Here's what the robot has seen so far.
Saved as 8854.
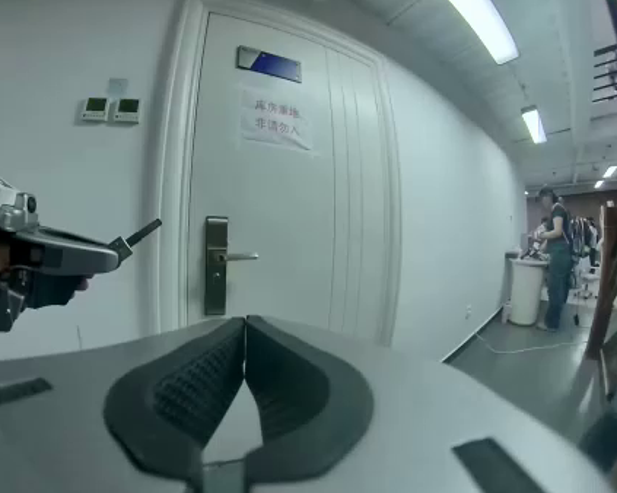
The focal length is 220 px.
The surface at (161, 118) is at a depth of 52.9 centimeters.
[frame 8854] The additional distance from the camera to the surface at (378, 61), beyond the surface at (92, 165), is 58.1 centimeters.
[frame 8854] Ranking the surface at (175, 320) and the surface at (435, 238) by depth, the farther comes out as the surface at (435, 238).
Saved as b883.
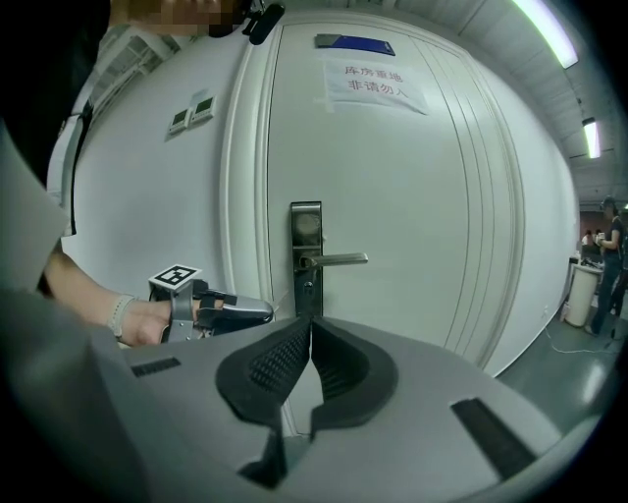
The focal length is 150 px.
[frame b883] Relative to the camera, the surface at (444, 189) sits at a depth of 30.4 centimeters.
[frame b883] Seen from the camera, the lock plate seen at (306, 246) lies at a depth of 33.3 centimeters.
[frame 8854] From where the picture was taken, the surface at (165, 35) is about 47.8 centimeters away.
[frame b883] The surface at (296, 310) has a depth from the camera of 35.6 centimeters.
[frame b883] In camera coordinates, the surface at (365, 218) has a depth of 32.9 centimeters.
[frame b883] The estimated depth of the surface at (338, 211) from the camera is 33.1 centimeters.
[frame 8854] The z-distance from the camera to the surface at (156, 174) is 54.3 centimeters.
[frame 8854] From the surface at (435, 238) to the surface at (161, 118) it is 146.2 centimeters.
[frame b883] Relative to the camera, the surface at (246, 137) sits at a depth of 30.5 centimeters.
